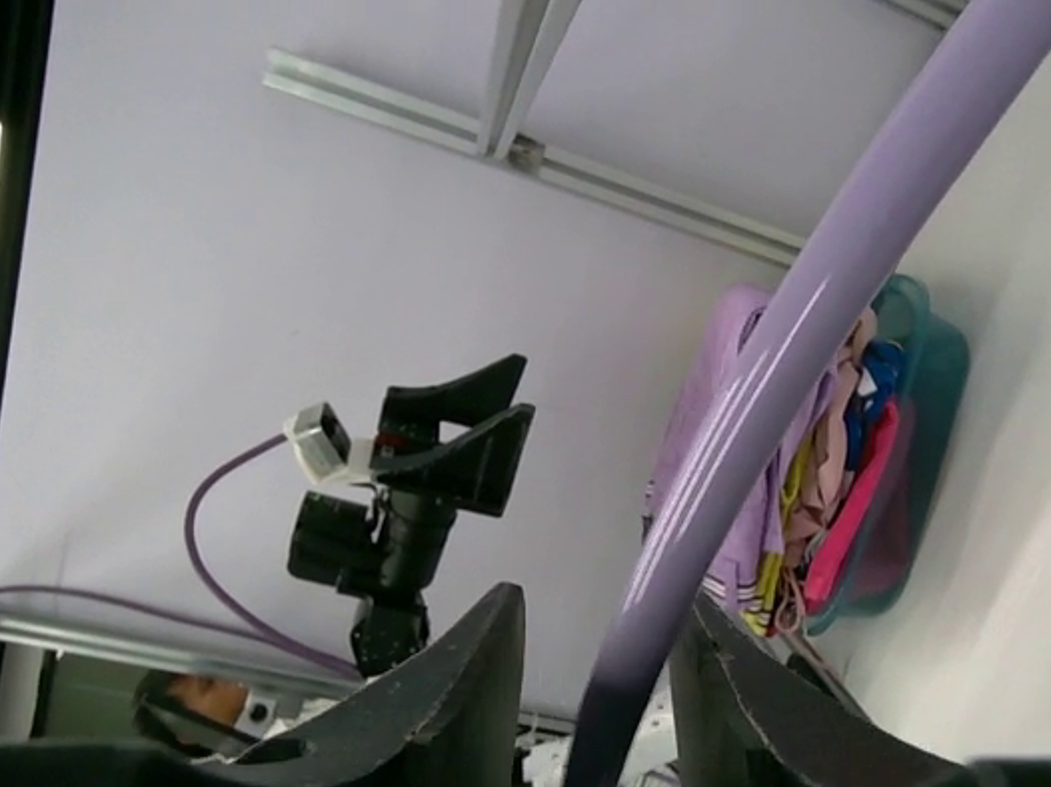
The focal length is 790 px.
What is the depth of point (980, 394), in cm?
72.6
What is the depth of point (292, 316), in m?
0.892
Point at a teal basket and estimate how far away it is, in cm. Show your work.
Pixel: (938, 356)
Opposite edges: (862, 616), (928, 301)
Size in the image = √((928 − 862)² + (616 − 301)²) = 322 px
Real size ≈ 31.1 cm
Depth = focal length × real size / size in the image = 790 × 31.1 / 322 = 76.3 cm
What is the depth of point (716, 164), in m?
0.914
